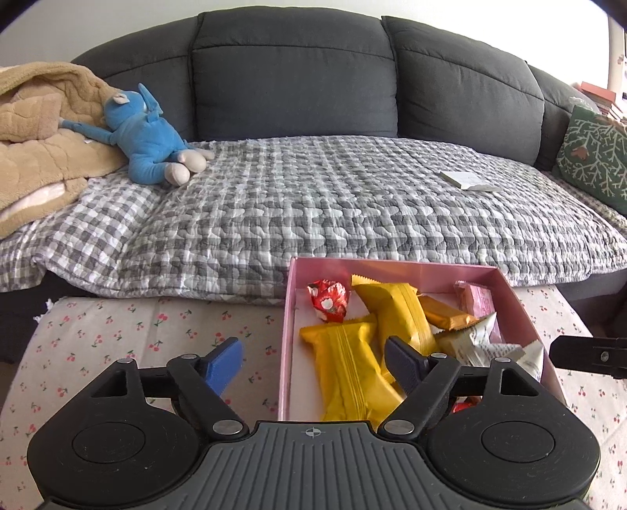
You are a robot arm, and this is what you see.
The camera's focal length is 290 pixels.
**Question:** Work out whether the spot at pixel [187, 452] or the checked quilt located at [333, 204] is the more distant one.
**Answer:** checked quilt located at [333, 204]

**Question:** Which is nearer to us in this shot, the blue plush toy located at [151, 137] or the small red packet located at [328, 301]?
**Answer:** small red packet

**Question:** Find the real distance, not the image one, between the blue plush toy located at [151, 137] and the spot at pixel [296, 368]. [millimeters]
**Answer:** 537

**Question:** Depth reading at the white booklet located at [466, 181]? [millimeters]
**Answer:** 452

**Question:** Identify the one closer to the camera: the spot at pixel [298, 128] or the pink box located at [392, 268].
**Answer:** pink box located at [392, 268]

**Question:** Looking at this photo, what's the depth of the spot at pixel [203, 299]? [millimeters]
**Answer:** 310

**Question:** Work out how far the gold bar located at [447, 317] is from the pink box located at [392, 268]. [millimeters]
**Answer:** 86

